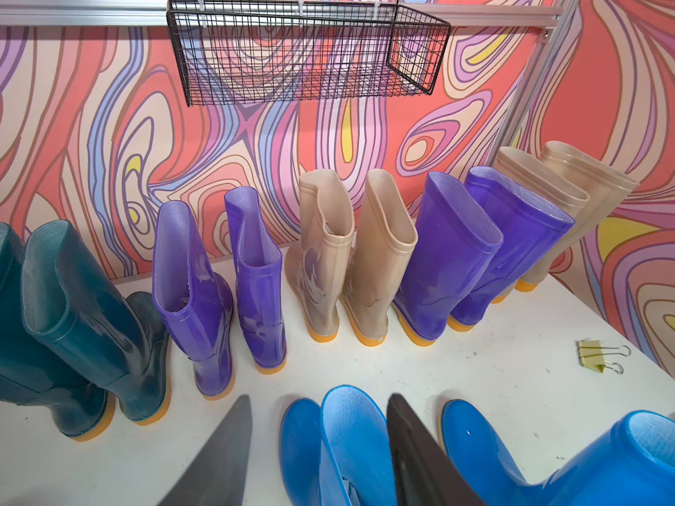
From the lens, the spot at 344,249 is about 365 millimeters away.
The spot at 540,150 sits 763 millimeters from the camera.
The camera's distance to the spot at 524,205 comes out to 432 millimeters.
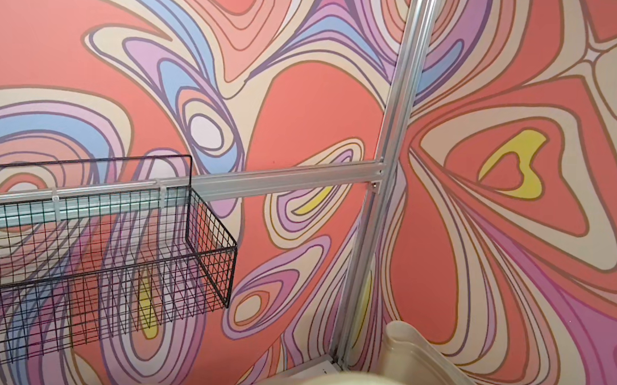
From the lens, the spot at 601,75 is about 532 millimeters away.
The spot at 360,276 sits 883 millimeters from the camera.
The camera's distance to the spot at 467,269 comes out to 697 millimeters.
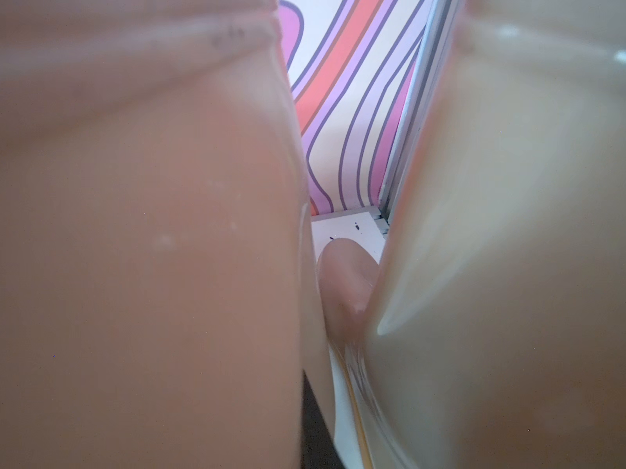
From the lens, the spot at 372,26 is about 284 millimeters away.
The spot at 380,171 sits 416 millimeters from the camera.
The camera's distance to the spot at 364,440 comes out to 216 millimeters.
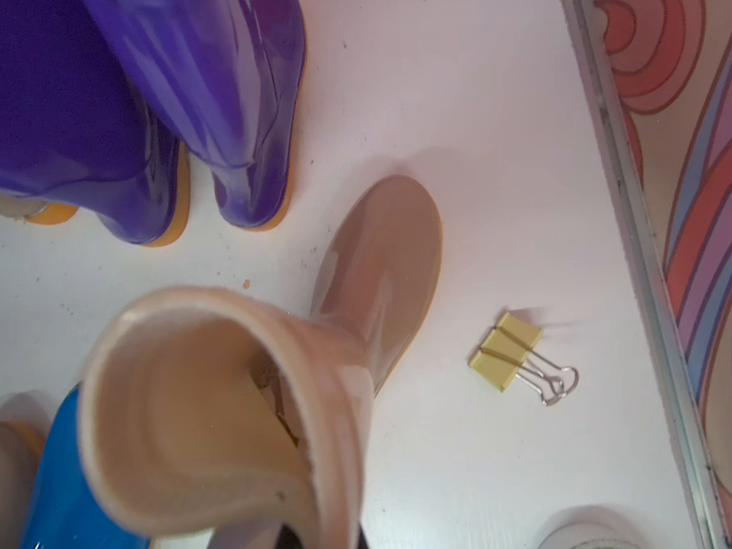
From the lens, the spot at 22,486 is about 269 millimeters away.
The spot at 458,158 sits 363 millimeters from the camera.
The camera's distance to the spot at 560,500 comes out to 320 millimeters.
